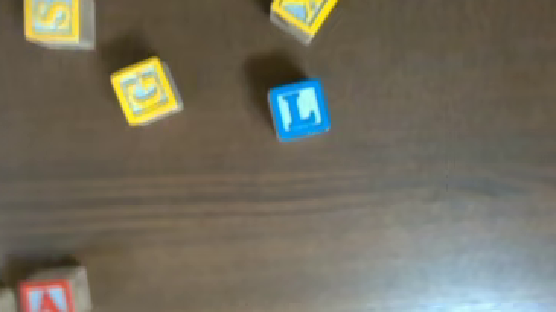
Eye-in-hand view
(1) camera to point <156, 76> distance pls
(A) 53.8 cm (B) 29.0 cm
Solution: B
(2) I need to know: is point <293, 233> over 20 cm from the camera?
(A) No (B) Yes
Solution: B
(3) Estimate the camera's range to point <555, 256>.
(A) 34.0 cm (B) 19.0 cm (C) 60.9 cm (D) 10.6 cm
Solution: A
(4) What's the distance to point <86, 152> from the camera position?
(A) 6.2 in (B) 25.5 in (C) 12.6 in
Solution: C
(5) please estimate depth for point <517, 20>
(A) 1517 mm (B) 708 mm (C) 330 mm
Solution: C
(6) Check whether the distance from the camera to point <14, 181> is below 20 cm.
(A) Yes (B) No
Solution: B
